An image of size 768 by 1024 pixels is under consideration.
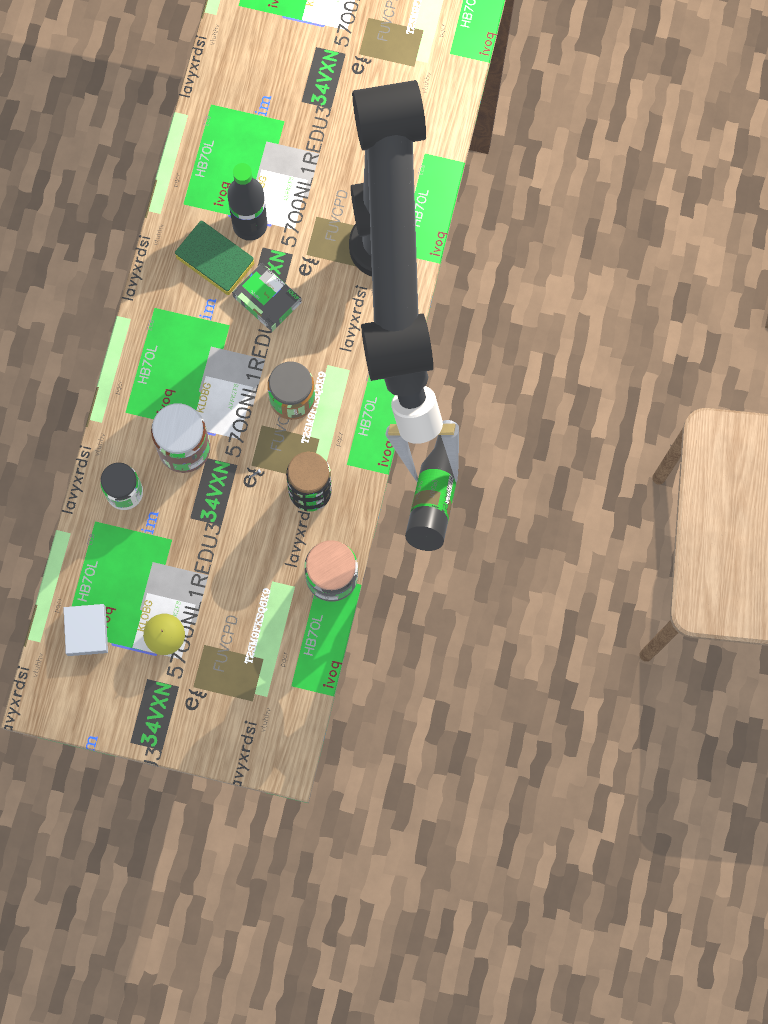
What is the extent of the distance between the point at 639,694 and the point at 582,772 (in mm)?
202

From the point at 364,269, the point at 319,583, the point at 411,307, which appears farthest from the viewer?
the point at 364,269

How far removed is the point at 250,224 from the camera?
327.0 cm

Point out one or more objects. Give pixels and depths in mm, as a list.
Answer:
- bottle (247,204): 3196 mm

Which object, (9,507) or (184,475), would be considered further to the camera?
(9,507)

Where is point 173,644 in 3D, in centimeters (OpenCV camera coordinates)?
(-33.8, 21.3, 313.9)

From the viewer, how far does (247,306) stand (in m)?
3.294

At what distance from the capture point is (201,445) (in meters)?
3.152

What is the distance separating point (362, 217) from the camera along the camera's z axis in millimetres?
3115

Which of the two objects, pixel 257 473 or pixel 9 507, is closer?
pixel 257 473

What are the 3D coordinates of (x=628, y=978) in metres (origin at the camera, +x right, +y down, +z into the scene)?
(0.490, 0.935, 3.922)

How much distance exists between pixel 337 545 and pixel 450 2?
102.2 cm

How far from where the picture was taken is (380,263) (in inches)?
109.60

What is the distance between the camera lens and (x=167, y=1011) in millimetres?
3896

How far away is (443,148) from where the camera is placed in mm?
3385

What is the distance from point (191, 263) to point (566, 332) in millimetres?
1160

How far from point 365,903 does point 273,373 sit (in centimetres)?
127.5

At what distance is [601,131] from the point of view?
4.317 meters
